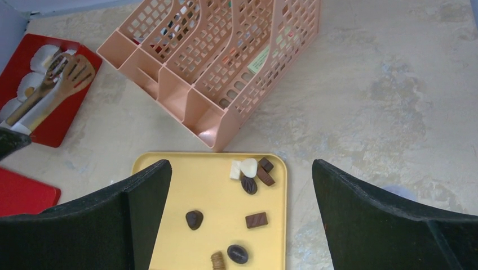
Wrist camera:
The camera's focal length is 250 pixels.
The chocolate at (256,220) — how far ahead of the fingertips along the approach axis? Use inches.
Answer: 2.6 inches
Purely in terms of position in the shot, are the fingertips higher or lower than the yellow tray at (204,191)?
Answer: Higher
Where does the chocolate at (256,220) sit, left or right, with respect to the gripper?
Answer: Right
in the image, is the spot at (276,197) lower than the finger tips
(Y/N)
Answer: Y
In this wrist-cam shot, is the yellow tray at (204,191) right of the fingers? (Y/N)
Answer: N
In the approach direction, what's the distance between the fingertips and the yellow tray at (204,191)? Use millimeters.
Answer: 125 millimeters
